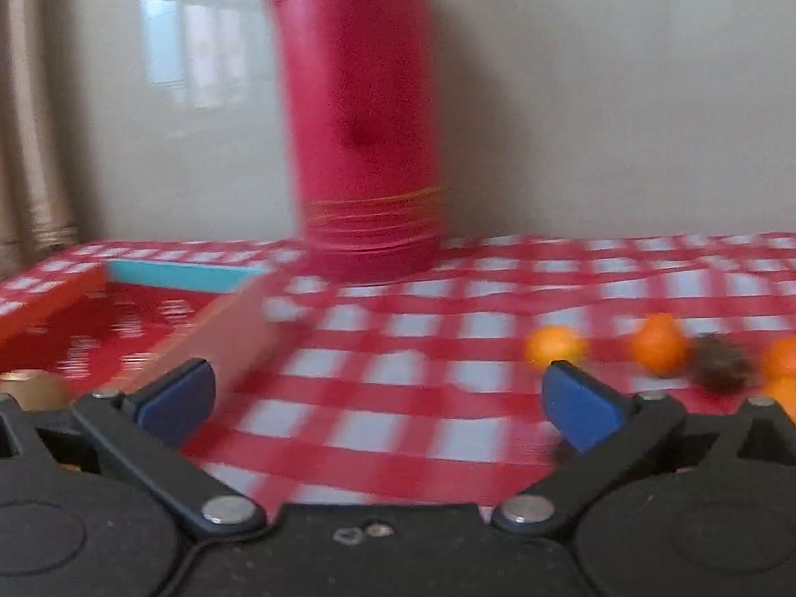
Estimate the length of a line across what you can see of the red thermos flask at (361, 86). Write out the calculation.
True span ≈ 13.1 cm
Edges: (285, 97), (429, 78)
Span in the image = sqrt((429 - 285)^2 + (97 - 78)^2) = 145 px
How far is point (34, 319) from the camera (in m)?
0.324
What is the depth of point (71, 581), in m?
0.038
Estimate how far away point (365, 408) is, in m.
0.285
